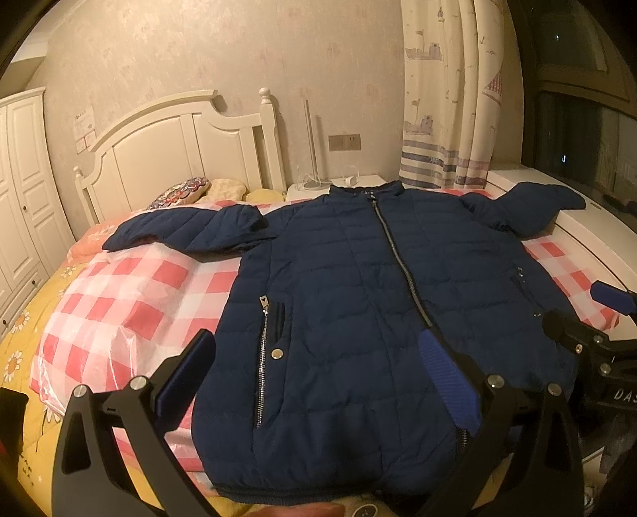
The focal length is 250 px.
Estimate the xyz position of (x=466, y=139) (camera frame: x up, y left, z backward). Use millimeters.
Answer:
(388, -472, -603)

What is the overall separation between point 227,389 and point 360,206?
461 mm

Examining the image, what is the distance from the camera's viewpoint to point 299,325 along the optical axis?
28.2 cm

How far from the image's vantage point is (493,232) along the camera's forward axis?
0.39 m

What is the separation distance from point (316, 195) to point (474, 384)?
1128mm

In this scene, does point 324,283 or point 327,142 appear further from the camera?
point 327,142

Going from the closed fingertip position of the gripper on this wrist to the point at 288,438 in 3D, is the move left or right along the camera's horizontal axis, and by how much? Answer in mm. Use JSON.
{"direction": "left", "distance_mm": 24}

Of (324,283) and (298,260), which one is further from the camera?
(298,260)

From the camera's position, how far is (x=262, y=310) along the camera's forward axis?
0.31 metres

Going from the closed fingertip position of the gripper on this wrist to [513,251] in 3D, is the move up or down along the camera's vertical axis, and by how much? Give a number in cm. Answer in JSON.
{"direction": "up", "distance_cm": 5.3}

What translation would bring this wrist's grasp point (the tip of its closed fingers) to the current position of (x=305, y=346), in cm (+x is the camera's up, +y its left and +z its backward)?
(-5.6, 1.1, -12.4)

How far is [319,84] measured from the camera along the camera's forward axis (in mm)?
1038

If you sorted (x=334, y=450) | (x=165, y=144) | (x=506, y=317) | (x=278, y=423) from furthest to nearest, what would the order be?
1. (x=165, y=144)
2. (x=506, y=317)
3. (x=278, y=423)
4. (x=334, y=450)

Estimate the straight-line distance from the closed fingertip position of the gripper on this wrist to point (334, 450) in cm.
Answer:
12.6

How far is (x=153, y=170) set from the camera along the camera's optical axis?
3.804 ft

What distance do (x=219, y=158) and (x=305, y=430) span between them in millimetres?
1337

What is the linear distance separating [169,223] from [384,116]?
120.4 centimetres

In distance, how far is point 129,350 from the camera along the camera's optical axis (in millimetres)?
254

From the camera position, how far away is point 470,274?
0.30m

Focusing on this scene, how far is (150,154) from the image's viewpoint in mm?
1101

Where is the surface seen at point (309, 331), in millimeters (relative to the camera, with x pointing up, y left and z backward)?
(-78, 8, -272)

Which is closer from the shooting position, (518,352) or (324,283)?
(518,352)

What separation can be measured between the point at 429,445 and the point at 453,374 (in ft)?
0.46

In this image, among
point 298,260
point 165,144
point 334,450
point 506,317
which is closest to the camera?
point 334,450

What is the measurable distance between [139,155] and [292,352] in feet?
4.97

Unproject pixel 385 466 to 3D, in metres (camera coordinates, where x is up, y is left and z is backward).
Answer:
(-0.165, -0.056, -0.142)

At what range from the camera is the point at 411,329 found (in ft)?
0.81
